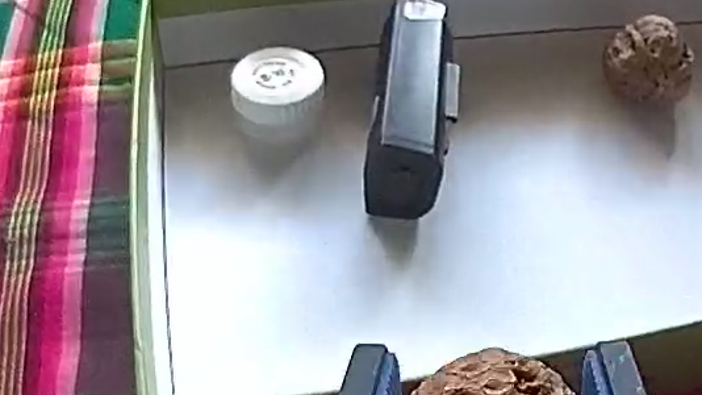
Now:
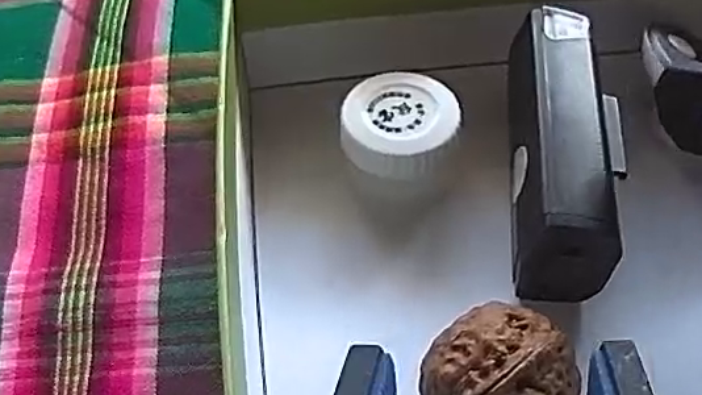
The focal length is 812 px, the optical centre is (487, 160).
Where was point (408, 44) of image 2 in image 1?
[293, 30]
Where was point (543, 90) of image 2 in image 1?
[396, 56]
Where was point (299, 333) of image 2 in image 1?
[194, 243]
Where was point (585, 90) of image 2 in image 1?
[431, 56]
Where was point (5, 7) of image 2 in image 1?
out of view
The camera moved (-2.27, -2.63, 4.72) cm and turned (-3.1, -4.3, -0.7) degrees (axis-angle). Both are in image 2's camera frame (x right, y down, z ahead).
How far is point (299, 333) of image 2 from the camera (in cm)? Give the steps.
Match in image 1: (194, 243)
Lens distortion: too large to triangulate
Depth by eye ≈ 16.0 cm
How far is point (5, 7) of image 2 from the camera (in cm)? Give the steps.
Match in image 1: out of view, so can't triangulate
Depth by eye ≈ 22.4 cm
